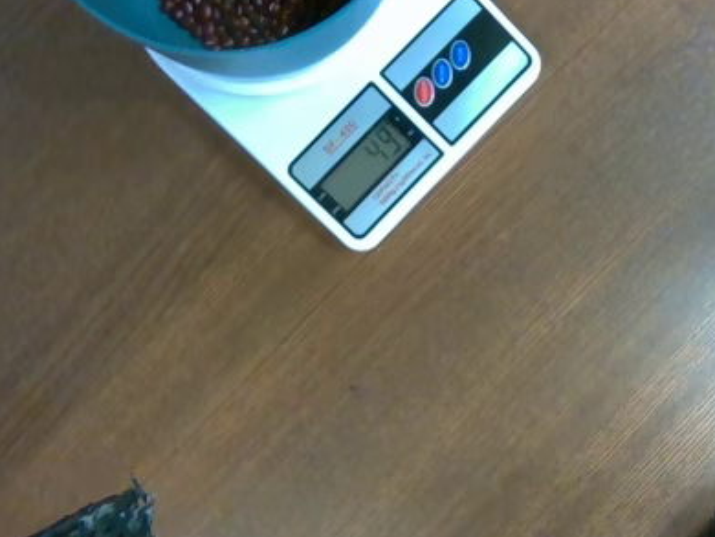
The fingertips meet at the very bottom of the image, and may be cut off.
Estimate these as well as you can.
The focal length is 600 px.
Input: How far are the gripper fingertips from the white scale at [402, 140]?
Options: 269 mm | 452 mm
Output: 269 mm
